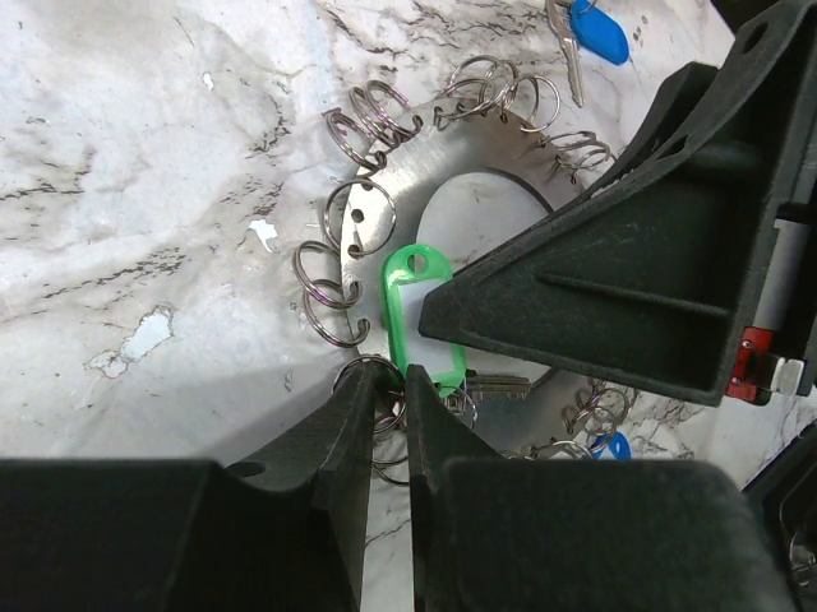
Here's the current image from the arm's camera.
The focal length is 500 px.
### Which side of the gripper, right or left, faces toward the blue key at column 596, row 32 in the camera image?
Right.

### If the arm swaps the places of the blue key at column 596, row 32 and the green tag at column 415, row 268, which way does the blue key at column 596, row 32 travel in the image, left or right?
Left.

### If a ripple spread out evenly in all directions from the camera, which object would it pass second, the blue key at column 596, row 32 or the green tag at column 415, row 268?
The blue key.

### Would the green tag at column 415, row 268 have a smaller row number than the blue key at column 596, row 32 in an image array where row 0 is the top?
No.

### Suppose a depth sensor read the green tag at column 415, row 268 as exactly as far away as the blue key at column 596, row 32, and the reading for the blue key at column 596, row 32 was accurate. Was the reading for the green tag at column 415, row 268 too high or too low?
Too high.

